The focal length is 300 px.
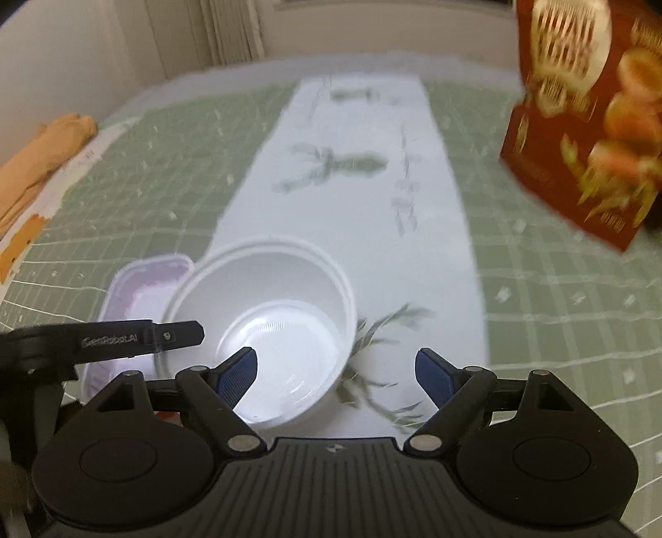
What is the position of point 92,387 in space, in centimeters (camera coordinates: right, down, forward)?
(-24.3, 10.7, 22.5)

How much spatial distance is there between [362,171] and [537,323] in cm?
29.6

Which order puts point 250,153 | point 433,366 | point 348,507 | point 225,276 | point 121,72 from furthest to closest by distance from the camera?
point 121,72, point 250,153, point 225,276, point 433,366, point 348,507

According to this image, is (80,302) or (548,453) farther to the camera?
(80,302)

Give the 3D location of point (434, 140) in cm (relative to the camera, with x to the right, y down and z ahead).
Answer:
(16.1, -22.7, 45.1)

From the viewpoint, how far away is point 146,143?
59.4 centimetres

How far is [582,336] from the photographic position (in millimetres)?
233

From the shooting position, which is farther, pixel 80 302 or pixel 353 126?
pixel 353 126

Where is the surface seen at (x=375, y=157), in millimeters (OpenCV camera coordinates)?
(58, -180, 429)

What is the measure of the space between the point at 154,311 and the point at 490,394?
33.0 cm

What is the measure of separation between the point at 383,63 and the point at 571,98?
2.238 ft

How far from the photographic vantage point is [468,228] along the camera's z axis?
1.080ft

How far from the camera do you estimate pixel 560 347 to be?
232 millimetres

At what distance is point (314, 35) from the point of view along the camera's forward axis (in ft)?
4.749

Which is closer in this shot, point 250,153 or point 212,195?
point 212,195

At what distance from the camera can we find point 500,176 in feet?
1.274

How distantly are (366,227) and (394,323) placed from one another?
122 millimetres

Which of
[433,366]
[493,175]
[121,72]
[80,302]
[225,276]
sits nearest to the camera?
[433,366]

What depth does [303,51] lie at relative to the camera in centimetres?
153.6

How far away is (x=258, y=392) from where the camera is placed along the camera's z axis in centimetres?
23.4

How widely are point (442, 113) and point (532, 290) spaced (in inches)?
16.21

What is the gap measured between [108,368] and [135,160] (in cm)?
50.9

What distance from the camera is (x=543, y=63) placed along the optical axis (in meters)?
0.255
